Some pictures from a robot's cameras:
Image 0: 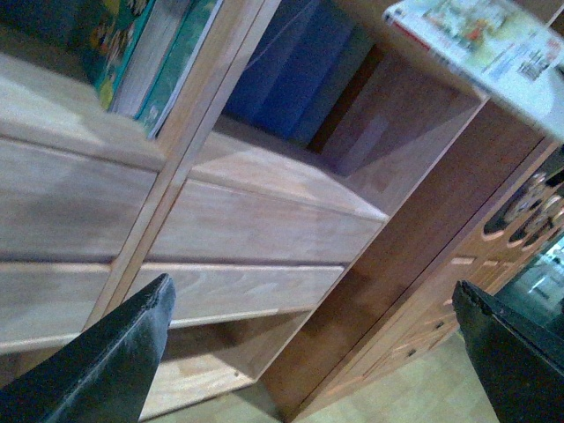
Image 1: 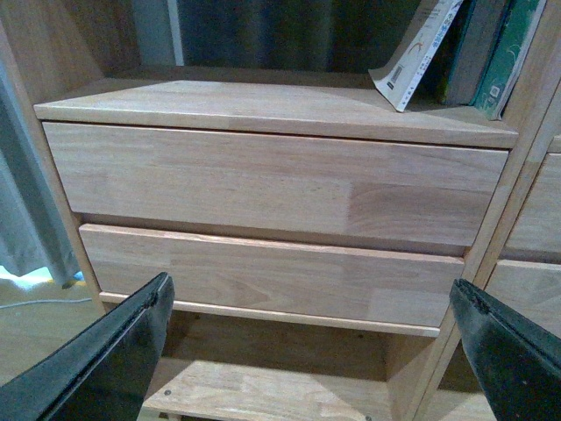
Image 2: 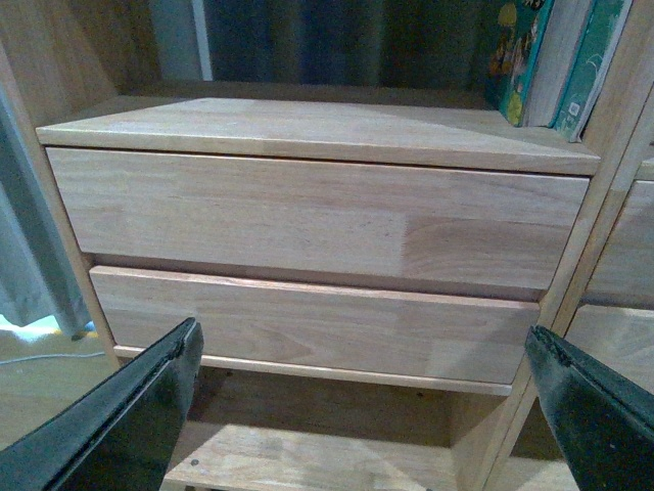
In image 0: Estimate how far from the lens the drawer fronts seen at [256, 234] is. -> 587 millimeters
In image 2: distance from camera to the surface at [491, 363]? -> 502 millimeters
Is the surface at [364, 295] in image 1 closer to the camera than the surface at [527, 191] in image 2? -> no
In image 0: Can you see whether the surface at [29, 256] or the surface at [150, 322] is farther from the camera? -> the surface at [29, 256]
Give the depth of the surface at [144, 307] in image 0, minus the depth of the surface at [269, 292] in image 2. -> -399 millimeters
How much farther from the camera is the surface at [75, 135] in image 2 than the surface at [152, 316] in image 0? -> 321 millimeters
